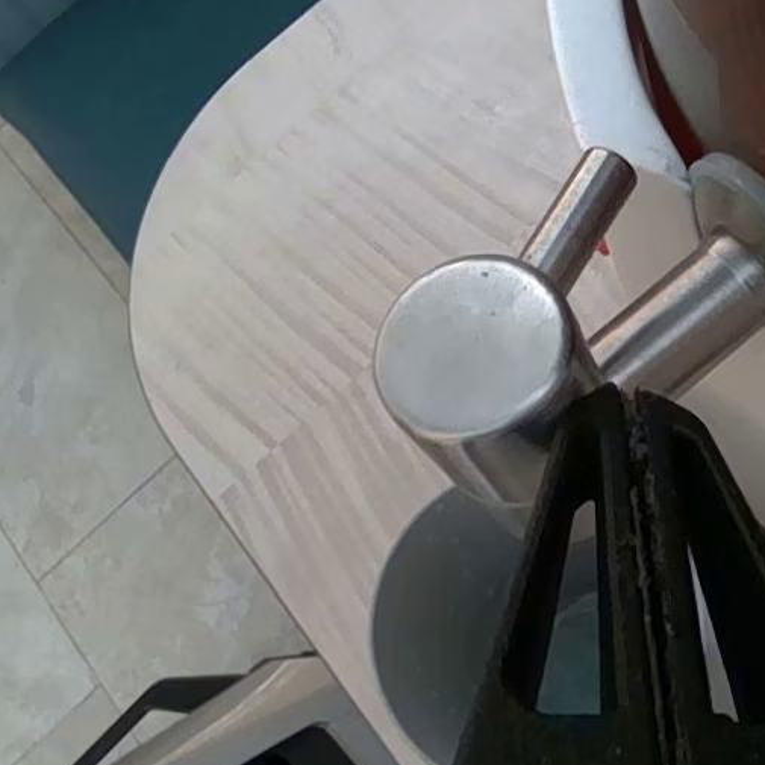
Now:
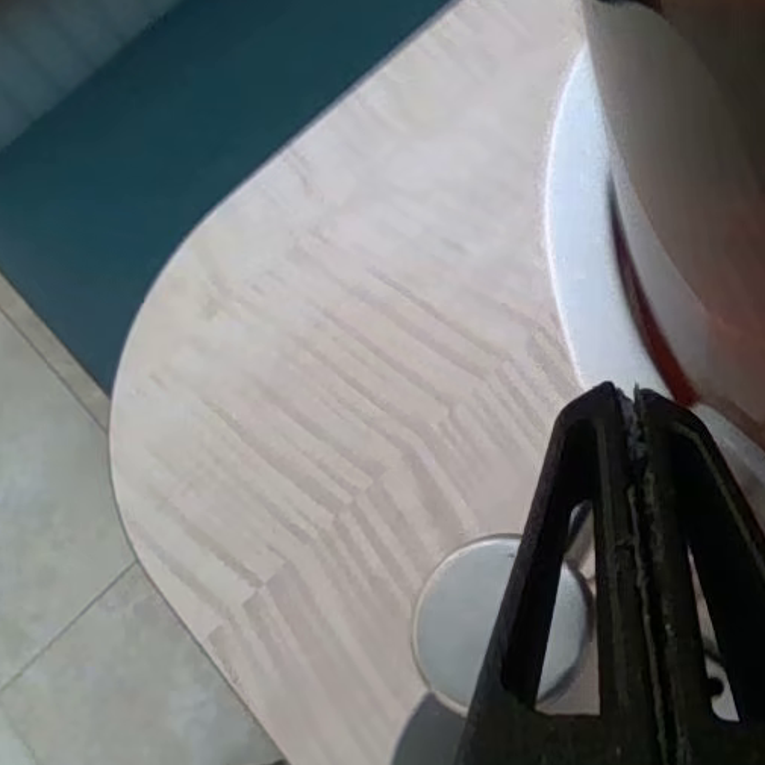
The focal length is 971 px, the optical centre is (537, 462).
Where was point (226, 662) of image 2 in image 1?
[238, 521]
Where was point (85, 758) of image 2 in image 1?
[122, 644]
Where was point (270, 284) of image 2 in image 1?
[295, 144]
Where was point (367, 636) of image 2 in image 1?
[379, 499]
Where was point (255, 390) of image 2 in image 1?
[276, 251]
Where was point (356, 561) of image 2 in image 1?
[371, 424]
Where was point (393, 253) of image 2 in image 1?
[421, 114]
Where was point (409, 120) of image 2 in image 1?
out of view
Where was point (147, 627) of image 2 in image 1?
[183, 521]
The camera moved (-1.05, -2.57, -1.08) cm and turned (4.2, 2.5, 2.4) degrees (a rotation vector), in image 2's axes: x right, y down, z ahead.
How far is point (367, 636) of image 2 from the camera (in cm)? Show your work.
In image 1: (379, 499)
Lens distortion: small
Corrected for the turn = (379, 499) rotated by (-4.2, -2.5, -2.4) degrees = (337, 579)
Shift in y = 579 - 636 = -57 px
Pixels from centre = 579 - 462 = 117 px
Depth = (focal length * move down - pixels from centre * move ahead) / shift = (971 * (-2.57) - 117 * (-1.08)) / (-57) = (-2495.47 - (-126.36)) / (-57) = -2369.11 / (-57) = 41.6 cm
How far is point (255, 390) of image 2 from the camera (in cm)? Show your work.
In image 1: (276, 251)
Lens distortion: small
Corrected for the turn = (276, 251) rotated by (-4.2, -2.5, -2.4) degrees = (226, 334)
Shift in y = 334 - 390 = -56 px
Pixels from centre = 334 - 462 = -128 px
Depth = (focal length * move down - pixels from centre * move ahead) / shift = (971 * (-2.57) - (-128) * (-1.08)) / (-56) = (-2495.47 - 138.24) / (-56) = -2633.71 / (-56) = 47.0 cm
